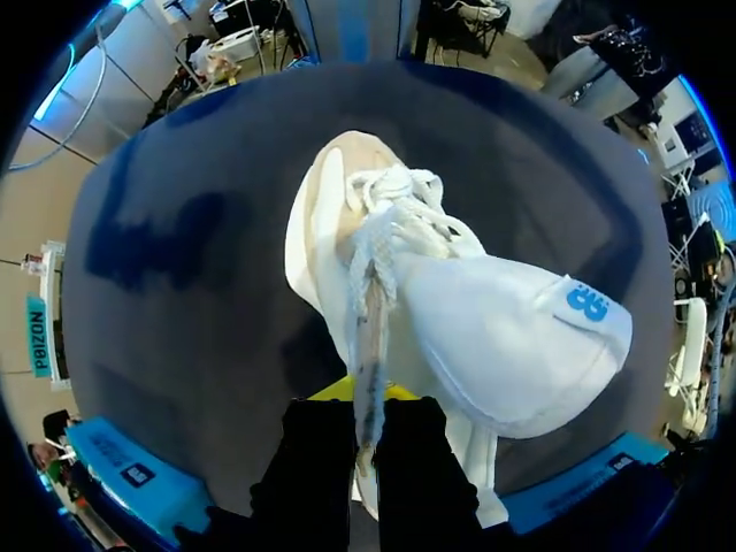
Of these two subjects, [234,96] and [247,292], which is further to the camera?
[234,96]

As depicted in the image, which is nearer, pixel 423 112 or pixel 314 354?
pixel 314 354

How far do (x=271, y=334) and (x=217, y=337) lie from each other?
7.1cm

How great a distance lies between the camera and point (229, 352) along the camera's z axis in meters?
0.23

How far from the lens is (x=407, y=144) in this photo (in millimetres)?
241

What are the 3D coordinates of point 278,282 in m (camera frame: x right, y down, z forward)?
(-0.087, 0.001, 0.232)

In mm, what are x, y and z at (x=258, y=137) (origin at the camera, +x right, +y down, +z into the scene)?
(-138, -185, 250)

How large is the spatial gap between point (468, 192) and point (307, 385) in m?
0.26

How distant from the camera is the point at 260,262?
0.770 feet

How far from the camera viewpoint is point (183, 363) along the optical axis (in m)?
0.23

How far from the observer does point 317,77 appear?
25.7 cm

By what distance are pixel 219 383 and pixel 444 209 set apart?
313mm

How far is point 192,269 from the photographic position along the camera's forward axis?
0.781ft

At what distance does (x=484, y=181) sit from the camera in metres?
0.23

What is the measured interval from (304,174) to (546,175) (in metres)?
0.31

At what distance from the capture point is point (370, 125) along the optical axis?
244 millimetres
